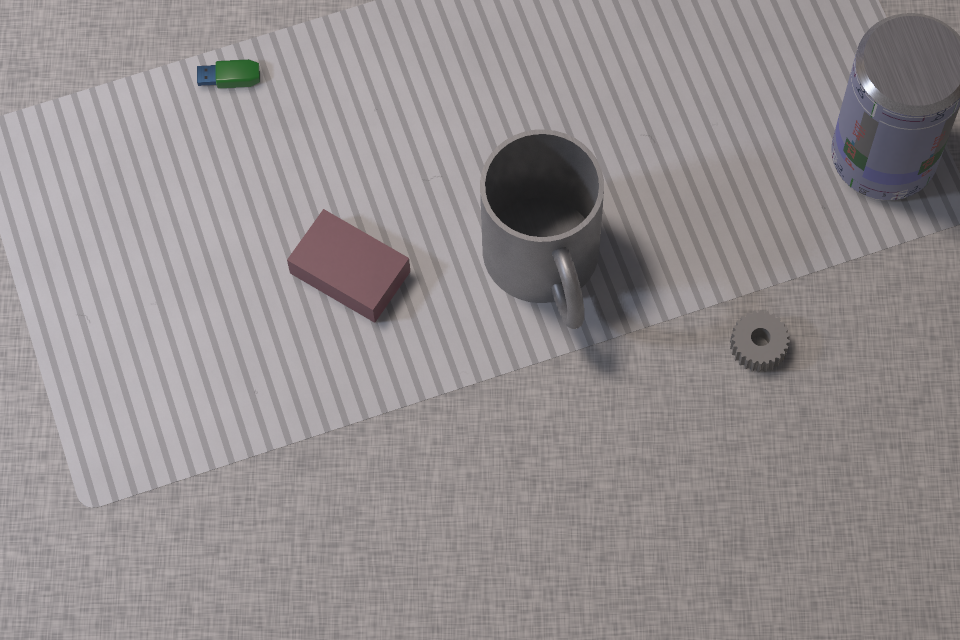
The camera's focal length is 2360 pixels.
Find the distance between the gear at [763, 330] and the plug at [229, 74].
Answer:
The distance is about 1.2 ft.
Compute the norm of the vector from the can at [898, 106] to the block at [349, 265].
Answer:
It's about 1.1 ft.
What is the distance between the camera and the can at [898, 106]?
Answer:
The can at [898, 106] sits about 4.4 ft away.
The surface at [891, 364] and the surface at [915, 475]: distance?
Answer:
0.2 ft or so.
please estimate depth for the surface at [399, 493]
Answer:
4.5 ft.
